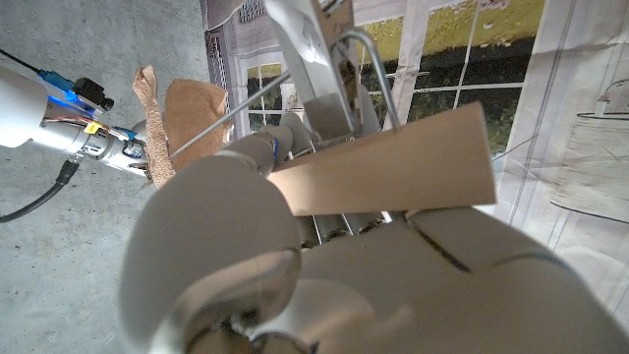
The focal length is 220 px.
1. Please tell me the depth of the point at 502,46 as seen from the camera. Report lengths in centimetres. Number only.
31.6
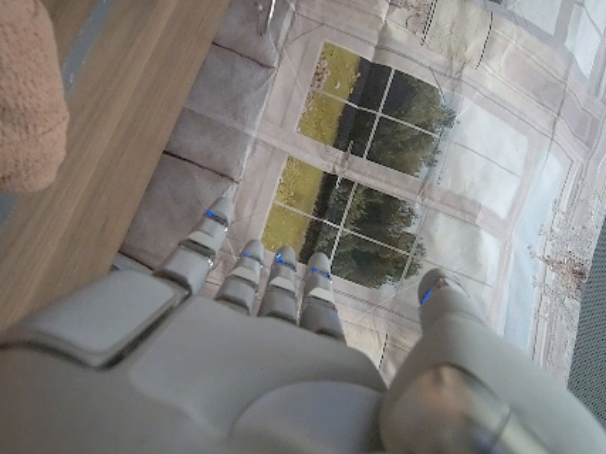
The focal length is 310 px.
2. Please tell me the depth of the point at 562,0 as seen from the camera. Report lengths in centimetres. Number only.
63.6
